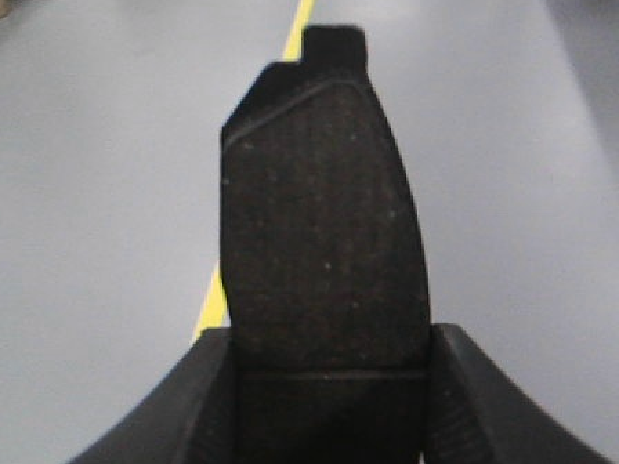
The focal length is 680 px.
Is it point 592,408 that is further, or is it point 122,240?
point 122,240

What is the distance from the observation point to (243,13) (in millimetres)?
2976

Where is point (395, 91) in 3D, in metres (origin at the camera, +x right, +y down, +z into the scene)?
(0.299, -0.485, 2.332)

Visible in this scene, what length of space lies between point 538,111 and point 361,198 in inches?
86.55

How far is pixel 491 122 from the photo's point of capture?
213.0 cm

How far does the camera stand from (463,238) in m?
1.710

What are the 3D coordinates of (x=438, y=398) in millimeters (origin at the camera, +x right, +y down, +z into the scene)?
(22, 28, 117)

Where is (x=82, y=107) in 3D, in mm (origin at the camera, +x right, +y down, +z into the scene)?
(-796, -440, 2416)

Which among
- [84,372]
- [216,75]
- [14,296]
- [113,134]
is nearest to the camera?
[84,372]

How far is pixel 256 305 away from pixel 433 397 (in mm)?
35

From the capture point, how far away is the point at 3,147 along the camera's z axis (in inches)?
88.36

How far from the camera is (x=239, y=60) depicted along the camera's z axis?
260.7cm

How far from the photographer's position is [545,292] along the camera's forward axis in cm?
154.6

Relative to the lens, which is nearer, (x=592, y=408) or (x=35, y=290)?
(x=592, y=408)

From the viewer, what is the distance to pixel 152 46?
2779mm

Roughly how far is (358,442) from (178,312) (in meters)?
1.490

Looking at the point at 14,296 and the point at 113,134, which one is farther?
the point at 113,134

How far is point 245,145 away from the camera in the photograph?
0.405 ft

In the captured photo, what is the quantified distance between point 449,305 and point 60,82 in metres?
1.793

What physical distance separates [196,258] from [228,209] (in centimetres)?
162.1

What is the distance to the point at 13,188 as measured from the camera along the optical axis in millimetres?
2052

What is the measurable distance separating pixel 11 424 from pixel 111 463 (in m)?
1.458

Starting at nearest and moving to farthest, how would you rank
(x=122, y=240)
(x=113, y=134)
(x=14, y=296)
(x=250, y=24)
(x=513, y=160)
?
1. (x=14, y=296)
2. (x=122, y=240)
3. (x=513, y=160)
4. (x=113, y=134)
5. (x=250, y=24)
